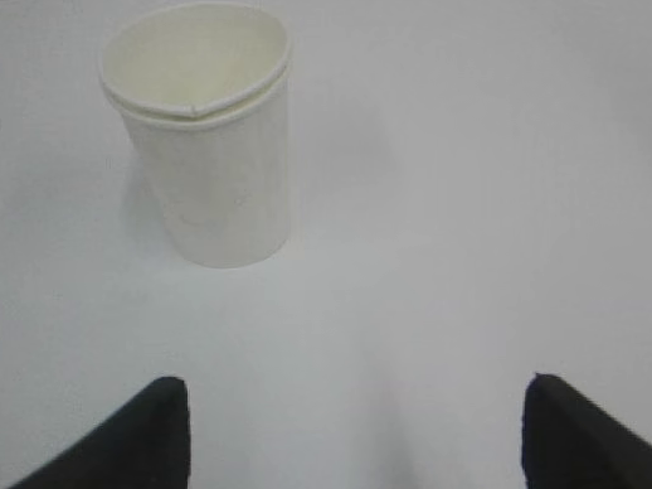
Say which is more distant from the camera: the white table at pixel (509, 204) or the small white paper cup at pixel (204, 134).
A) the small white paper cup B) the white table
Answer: B) the white table
